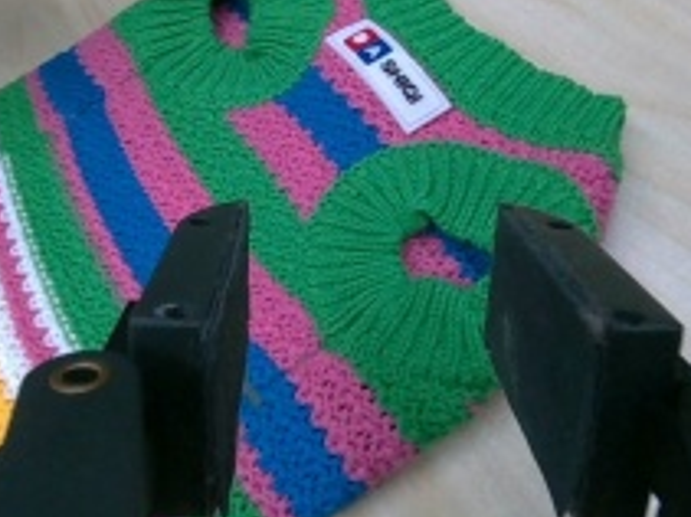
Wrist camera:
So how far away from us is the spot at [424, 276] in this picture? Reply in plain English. About 169 millimetres from the camera.
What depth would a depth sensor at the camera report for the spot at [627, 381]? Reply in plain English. About 73 millimetres from the camera.
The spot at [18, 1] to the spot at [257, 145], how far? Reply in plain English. Best guess: 125 millimetres.
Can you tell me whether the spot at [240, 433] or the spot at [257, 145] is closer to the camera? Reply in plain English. The spot at [240, 433], I think.
